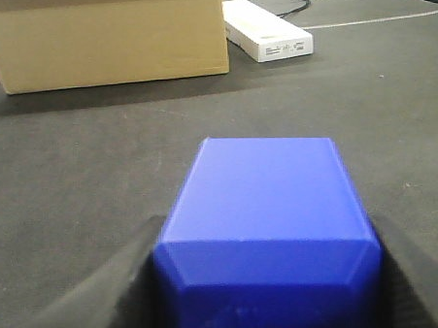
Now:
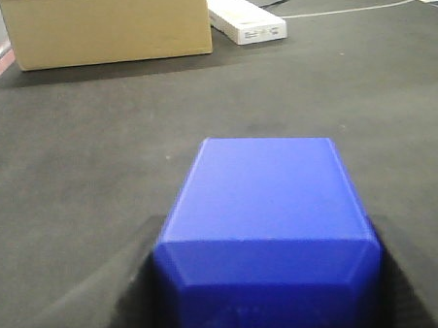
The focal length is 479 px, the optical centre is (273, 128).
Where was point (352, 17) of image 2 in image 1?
[383, 29]
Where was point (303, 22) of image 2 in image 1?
[328, 34]
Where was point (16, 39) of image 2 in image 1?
[0, 57]
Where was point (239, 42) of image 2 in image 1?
[259, 59]
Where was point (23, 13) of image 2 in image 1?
[9, 27]
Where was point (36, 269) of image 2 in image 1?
out of view
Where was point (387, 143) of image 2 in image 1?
out of view
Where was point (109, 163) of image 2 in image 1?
[104, 235]
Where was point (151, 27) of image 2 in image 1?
[159, 43]
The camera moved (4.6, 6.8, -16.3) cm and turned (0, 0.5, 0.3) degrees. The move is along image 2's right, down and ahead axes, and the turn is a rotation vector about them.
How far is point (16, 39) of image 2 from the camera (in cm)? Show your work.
Same point in image 1: (0, 57)
Lens distortion: small
With the camera's turn undone = (0, 57) rotated by (0, -0.5, -0.3) degrees = (-6, 58)
Disparity in x = -6 - 16 = -22 px
Pixels from centre = -6 - 273 = -279 px
Depth = (focal length × move right - pixels from centre × move ahead) / disparity = (479 × 4.6 - (-279) × (-16.3)) / (-22) = (2203.4 - 4547.7) / (-22) = -2344.3 / (-22) = 106.6 cm
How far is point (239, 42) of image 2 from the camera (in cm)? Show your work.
Same point in image 1: (259, 59)
Lens distortion: small
With the camera's turn undone = (259, 59) rotated by (0, -0.5, -0.3) degrees = (254, 59)
Disparity in y = 59 - 42 = 17 px
Pixels from centre = 59 - 128 = -69 px
Depth = (focal length × move down - pixels from centre × move ahead) / disparity = (479 × 6.8 - (-69) × (-16.3)) / 17 = (3257.2 - 1124.7) / 17 = 2132.5 / 17 = 125.4 cm
